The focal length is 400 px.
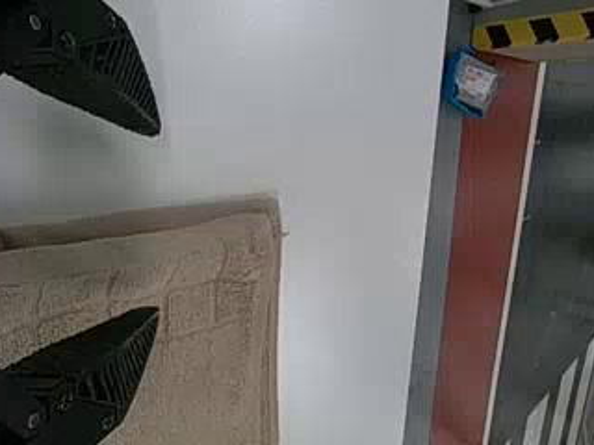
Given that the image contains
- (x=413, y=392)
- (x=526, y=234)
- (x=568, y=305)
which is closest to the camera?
(x=413, y=392)

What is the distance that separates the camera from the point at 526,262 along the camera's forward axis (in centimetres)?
292.5

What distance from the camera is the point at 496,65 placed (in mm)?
2035

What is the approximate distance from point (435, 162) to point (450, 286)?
2.460ft

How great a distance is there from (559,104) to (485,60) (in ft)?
3.94

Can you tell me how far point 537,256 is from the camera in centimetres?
306.7

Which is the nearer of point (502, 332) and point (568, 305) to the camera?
point (502, 332)

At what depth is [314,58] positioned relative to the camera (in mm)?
264

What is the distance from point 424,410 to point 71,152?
2.52 m

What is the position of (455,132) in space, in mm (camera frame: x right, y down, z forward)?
(763, -432, 1895)

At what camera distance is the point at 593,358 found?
540.0cm

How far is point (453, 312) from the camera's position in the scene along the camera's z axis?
2.29 meters

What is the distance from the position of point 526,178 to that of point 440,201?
1059 mm

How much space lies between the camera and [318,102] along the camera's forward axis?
27.5 cm

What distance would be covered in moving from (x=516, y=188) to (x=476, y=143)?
27.38 inches

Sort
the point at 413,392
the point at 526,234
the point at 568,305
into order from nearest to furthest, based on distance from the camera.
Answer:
the point at 413,392
the point at 526,234
the point at 568,305

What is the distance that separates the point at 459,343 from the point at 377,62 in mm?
2479

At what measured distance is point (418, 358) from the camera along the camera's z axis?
6.943 feet

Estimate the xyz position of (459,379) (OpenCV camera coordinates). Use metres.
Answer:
(1.045, 1.009, 2.534)

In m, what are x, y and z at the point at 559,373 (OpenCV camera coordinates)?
(2.946, 1.698, 4.361)

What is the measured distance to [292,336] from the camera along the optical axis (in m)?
0.31

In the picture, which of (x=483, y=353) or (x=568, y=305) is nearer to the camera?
(x=483, y=353)

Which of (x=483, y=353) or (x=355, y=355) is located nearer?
(x=355, y=355)
